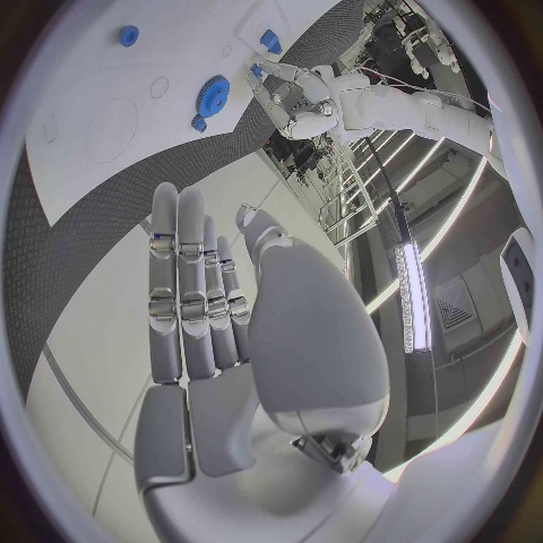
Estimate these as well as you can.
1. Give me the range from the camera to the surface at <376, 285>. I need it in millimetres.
1932 millimetres
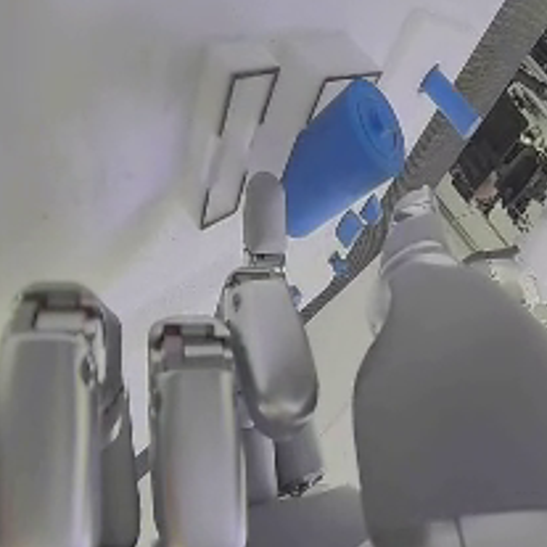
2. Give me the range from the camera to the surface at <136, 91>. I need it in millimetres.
88 millimetres
